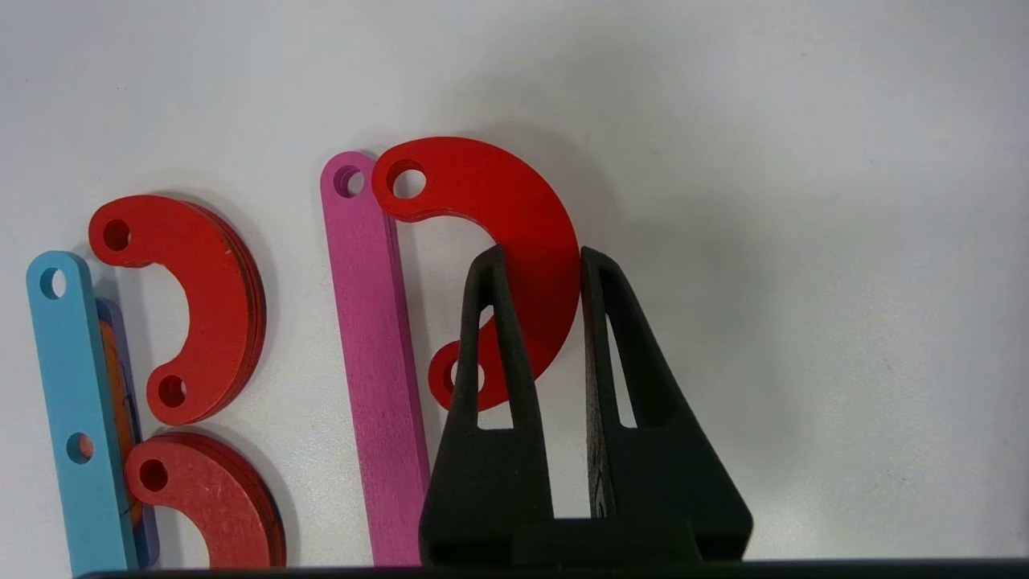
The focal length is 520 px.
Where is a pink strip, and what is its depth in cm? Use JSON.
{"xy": [374, 345], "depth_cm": 14.1}
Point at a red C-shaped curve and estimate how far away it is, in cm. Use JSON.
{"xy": [514, 217], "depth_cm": 12.4}
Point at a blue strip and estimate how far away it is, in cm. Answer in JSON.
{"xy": [75, 418], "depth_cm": 15.3}
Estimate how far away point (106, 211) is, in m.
0.155
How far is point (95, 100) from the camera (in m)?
0.167
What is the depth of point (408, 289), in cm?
14.6
